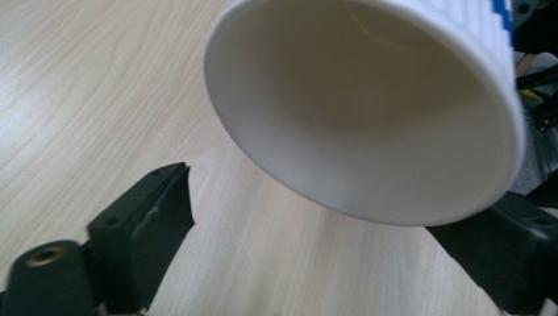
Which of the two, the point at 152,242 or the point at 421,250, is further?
the point at 421,250

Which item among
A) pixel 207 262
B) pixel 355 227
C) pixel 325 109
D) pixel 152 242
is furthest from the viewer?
pixel 355 227

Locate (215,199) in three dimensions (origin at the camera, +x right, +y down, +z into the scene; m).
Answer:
(-0.046, 0.030, 0.206)

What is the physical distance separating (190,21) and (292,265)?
267 millimetres

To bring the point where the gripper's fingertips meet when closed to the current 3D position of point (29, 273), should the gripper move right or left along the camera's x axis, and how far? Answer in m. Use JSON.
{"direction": "left", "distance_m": 0.059}

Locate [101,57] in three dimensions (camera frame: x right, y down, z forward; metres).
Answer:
(-0.166, -0.094, 0.265)

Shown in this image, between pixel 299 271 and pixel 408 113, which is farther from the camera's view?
pixel 299 271

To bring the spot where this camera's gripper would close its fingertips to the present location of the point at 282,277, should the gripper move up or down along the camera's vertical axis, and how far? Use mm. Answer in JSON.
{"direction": "down", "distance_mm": 69}

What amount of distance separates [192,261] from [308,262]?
7.6 centimetres

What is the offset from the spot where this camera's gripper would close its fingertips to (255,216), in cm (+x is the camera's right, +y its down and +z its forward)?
(-2.6, 3.4, 8.9)

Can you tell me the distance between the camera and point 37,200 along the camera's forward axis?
194 millimetres

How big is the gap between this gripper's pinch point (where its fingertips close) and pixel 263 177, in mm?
108

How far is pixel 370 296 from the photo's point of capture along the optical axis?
183mm

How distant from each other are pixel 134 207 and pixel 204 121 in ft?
0.582

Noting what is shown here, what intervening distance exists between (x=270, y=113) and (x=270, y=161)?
0.016 m

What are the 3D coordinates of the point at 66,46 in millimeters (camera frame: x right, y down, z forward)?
(-201, -105, 268)

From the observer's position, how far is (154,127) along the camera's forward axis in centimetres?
23.2

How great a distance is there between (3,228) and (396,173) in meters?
0.238

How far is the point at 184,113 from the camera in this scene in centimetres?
24.2

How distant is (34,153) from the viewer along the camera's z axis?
0.211 meters

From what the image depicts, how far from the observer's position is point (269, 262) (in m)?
0.188

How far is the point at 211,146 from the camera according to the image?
0.748 ft

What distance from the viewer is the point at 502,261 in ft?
0.212

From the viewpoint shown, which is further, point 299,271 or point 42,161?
point 42,161

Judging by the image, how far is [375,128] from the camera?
9.3 centimetres

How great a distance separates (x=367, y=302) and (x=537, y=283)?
0.139m

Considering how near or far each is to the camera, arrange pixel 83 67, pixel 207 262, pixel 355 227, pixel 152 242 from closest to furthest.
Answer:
1. pixel 152 242
2. pixel 207 262
3. pixel 355 227
4. pixel 83 67
